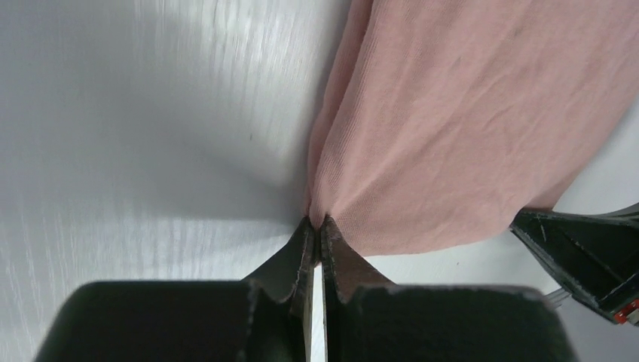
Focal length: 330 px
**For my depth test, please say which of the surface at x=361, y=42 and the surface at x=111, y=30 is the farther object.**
surface at x=361, y=42

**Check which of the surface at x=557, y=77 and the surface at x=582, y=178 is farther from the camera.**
surface at x=582, y=178

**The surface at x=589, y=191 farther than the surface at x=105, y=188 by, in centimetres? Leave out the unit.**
23.6

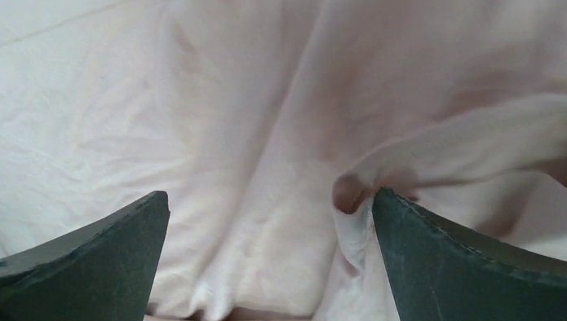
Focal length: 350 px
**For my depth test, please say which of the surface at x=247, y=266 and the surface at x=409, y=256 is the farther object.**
surface at x=247, y=266

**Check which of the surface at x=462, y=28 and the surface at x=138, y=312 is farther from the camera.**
surface at x=462, y=28

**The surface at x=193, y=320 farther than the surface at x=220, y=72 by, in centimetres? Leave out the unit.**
8.2

